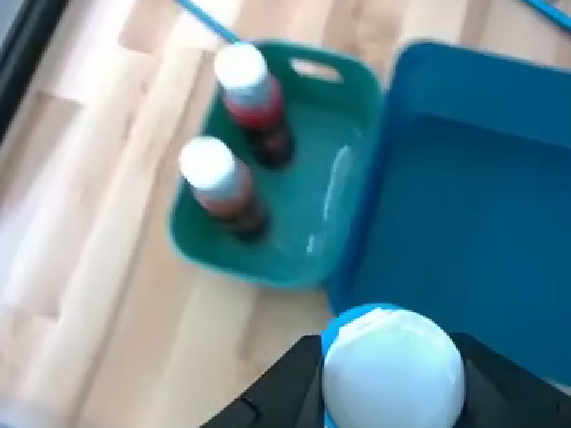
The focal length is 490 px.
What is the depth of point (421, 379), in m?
0.09
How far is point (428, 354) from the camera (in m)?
0.09
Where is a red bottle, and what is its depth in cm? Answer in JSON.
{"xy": [253, 100], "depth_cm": 27.1}
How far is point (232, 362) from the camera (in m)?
0.33
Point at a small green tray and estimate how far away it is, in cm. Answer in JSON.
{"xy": [311, 190], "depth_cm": 35.2}
